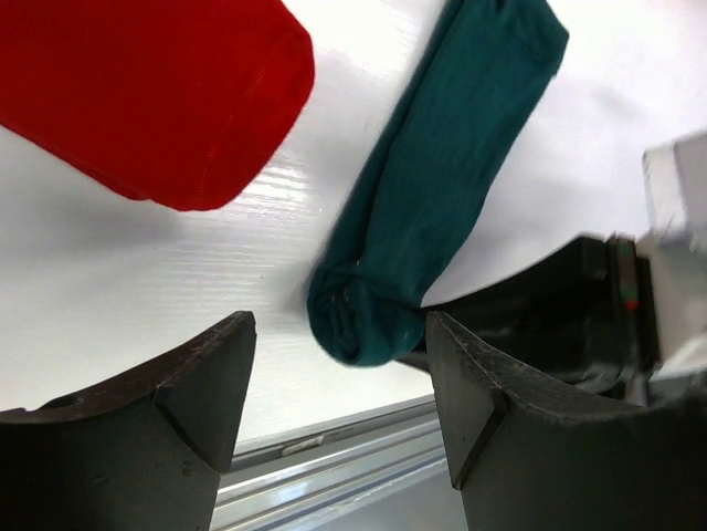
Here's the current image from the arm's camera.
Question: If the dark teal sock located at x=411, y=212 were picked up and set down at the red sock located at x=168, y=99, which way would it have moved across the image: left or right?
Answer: Left

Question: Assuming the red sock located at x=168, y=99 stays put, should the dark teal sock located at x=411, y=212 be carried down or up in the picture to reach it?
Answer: Up

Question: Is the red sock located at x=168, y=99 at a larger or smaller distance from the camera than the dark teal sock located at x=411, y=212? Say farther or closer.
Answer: Closer

